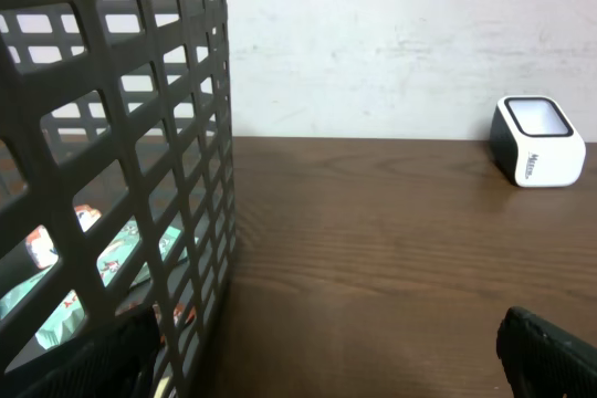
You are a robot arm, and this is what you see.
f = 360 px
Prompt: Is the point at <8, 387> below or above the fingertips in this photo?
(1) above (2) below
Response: 2

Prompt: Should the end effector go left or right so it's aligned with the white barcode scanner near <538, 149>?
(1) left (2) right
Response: 2

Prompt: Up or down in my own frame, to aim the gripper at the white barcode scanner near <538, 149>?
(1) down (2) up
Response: 1

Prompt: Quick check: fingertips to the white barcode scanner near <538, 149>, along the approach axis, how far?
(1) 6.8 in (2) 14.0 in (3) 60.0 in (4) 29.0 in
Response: 2

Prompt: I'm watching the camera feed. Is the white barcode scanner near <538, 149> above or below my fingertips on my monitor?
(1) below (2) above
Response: 2

